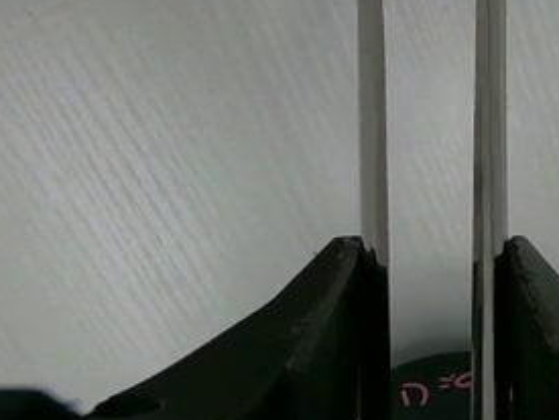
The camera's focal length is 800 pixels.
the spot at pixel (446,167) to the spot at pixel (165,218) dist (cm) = 10
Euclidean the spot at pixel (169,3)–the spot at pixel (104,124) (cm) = 5
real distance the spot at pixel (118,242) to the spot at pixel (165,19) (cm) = 8
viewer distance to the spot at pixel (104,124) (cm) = 27
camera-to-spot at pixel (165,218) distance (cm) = 28
